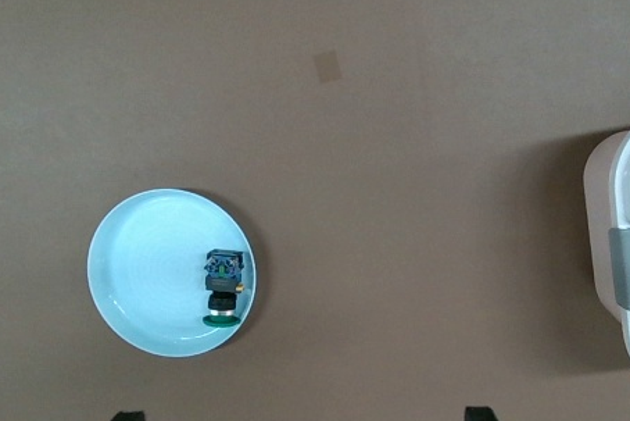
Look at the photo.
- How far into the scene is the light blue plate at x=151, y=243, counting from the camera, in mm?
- It's roughly 589 millimetres from the lens.
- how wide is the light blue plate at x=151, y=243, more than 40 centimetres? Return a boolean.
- False
